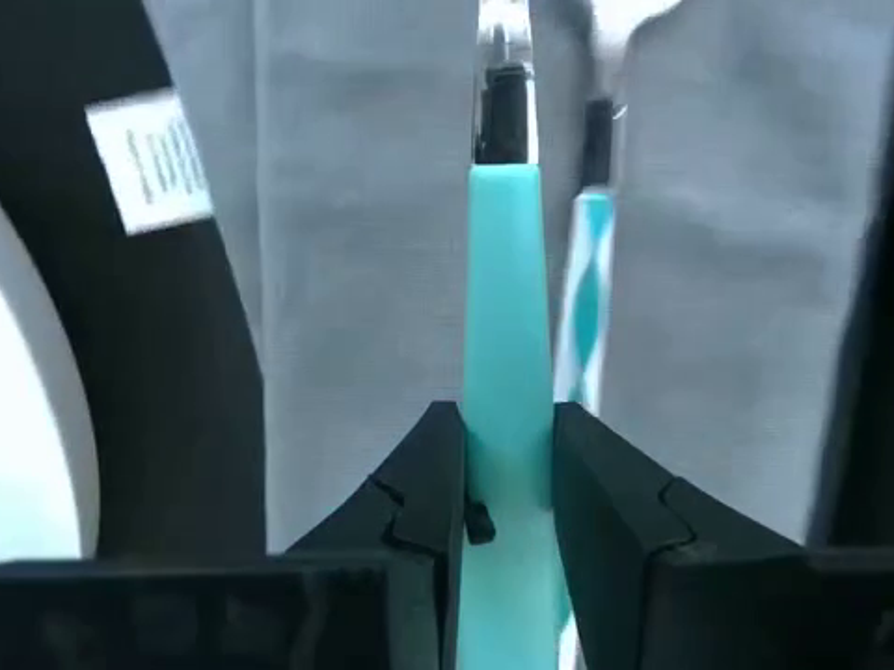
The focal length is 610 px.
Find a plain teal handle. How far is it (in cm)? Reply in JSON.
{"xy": [511, 576], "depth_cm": 9.8}
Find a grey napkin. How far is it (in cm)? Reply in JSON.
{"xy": [758, 73], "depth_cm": 11.6}
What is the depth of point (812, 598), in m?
0.036
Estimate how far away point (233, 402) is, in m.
0.147
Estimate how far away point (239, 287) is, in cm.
13.8
